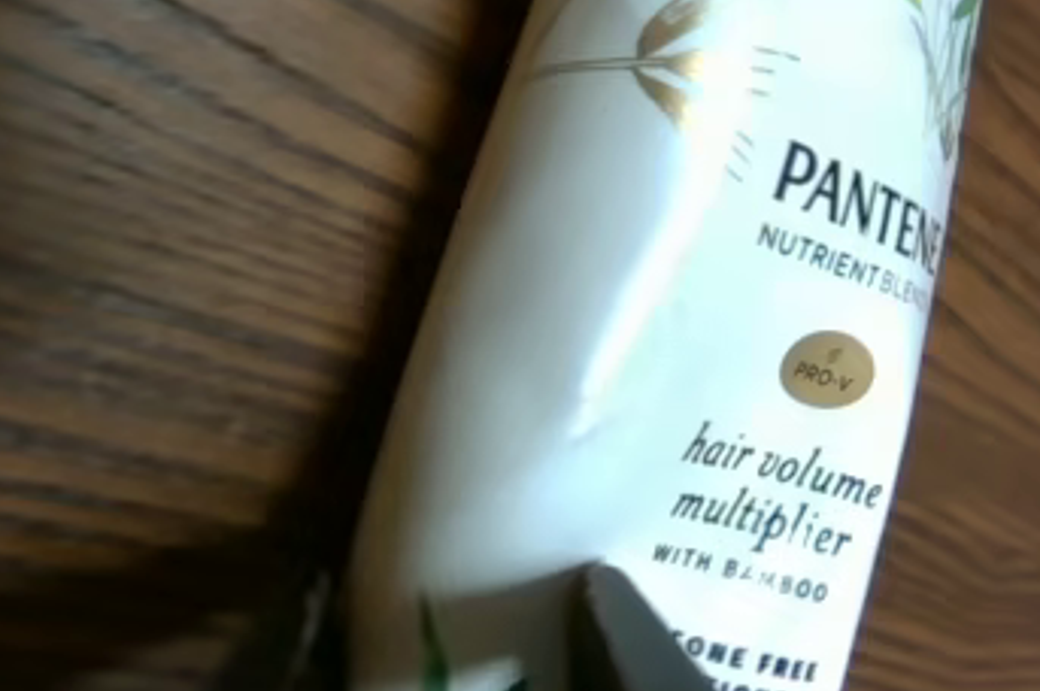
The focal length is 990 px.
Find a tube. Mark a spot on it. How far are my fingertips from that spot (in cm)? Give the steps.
Where the fingertips would meet: pixel (449, 626), depth ≈ 9.5 cm
Tube: pixel (653, 407), depth ≈ 9.3 cm
Ahead = object depth - fingertip depth = 9.3 - 9.5 = -0.2 cm
Right of the fingertips ≈ 1.9 cm
Down from the fingertips ≈ -2.1 cm
Distance = √(ahead² + right² + down²) = √((-0.2)² + 1.9² + (-2.1)²) = 2.8 cm
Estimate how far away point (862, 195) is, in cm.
10.0
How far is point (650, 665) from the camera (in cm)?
7.2
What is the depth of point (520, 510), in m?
0.090
